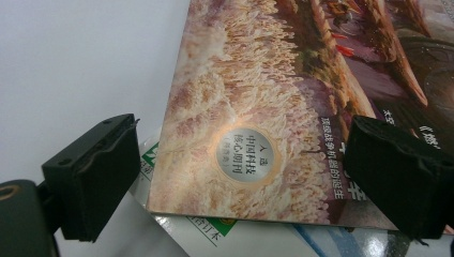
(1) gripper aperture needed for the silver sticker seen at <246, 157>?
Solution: That'd be about 2.4cm.
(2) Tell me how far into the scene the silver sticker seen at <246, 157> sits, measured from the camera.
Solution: About 9.8cm from the camera.
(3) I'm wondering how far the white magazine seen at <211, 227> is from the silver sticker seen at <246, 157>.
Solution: I get 3.1cm.
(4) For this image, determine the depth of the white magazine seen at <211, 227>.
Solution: 8.9cm or so.
